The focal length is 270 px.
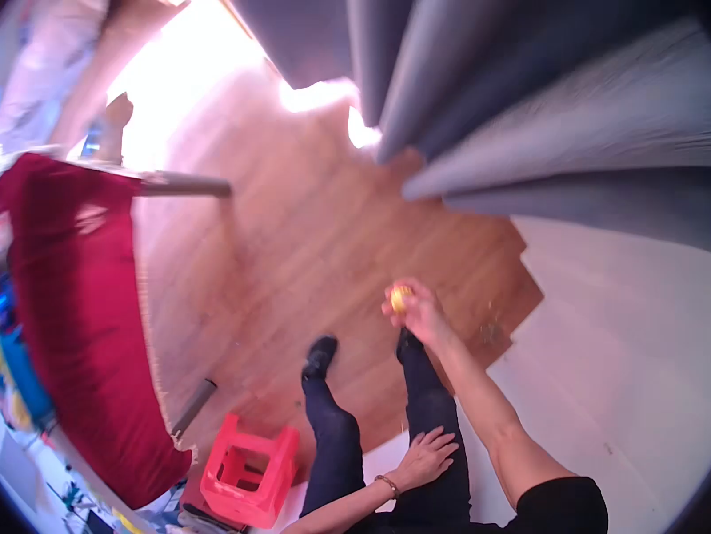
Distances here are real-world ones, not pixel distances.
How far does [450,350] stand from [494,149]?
12.55 inches

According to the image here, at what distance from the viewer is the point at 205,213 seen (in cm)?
86.7

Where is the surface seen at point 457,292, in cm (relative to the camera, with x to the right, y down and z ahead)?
(36.6, 9.5, 93.5)

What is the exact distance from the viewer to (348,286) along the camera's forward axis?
93.7cm

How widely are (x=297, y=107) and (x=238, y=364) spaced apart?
103.4cm

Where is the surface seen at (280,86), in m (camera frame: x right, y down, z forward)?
(-0.261, -0.626, 0.773)

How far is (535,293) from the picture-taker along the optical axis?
868 mm

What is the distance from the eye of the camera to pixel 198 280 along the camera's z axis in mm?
927

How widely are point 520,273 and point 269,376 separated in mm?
1074

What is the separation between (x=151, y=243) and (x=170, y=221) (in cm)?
14.5

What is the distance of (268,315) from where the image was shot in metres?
0.966

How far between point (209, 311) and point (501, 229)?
112.2 centimetres

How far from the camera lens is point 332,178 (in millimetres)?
855

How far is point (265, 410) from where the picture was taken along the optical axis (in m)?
1.086

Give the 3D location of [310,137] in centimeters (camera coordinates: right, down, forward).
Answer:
(-14.8, -43.3, 83.2)

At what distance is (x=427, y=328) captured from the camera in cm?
45.5

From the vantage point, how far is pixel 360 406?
1.038 metres
